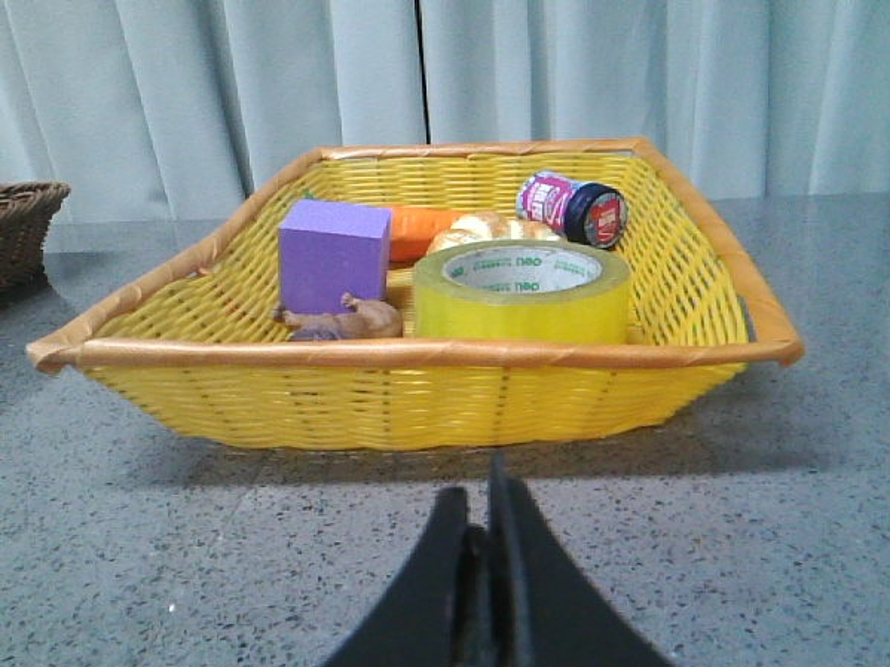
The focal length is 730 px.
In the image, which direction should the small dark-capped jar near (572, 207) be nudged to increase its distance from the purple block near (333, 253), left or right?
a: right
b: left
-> a
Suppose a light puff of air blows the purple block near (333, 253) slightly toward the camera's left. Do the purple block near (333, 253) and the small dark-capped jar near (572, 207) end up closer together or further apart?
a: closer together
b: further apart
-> b
